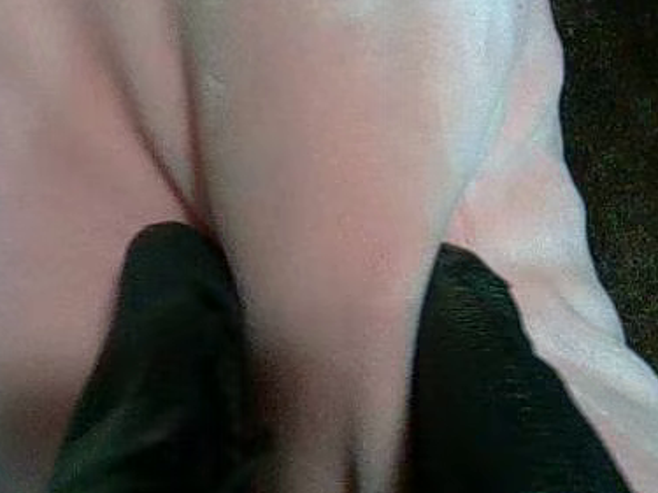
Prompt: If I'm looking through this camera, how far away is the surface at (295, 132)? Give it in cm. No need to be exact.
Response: It's 7 cm away.

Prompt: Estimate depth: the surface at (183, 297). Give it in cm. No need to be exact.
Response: I'd estimate 7 cm.

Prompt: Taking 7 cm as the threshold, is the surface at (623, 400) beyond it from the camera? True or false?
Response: true

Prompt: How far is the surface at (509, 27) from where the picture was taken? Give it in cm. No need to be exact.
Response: Depth: 8 cm.

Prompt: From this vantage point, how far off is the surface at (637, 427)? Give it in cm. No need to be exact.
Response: It's roughly 10 cm from the lens.

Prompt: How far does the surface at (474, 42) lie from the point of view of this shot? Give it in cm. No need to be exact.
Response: Approximately 8 cm.

